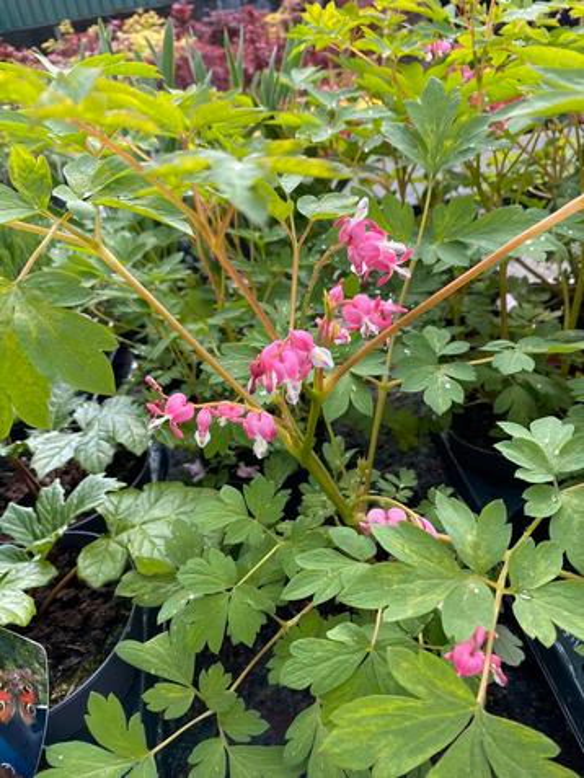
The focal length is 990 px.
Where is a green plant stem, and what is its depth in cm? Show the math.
Pixel: (389, 354)
Endpoints: (362, 491), (431, 178)
Size in the image = sqrt((431 - 362)^2 + (491 - 178)^2) = 321 px
True size: about 24.0 cm
Depth = focal length * true size / size in the image = 990 * 24.0 / 321 = 74.0 cm
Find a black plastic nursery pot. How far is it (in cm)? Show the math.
Pixel: (101, 676)
Endpoints: (82, 739), (97, 535)
Size in the image = sqrt((97 - 82)^2 + (739 - 535)^2) = 205 px
True size: about 16.3 cm
Depth = focal length * true size / size in the image = 990 * 16.3 / 205 = 78.7 cm
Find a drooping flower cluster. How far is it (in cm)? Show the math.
Pixel: (207, 416)
Endpoints: (147, 403), (276, 434)
Size in the image = sqrt((276 - 147)^2 + (434 - 403)^2) = 133 px
True size: about 8.4 cm
Depth = focal length * true size / size in the image = 990 * 8.4 / 133 = 62.5 cm
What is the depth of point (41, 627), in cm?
85.8
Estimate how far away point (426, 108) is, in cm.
68.9
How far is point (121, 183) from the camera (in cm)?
62.5
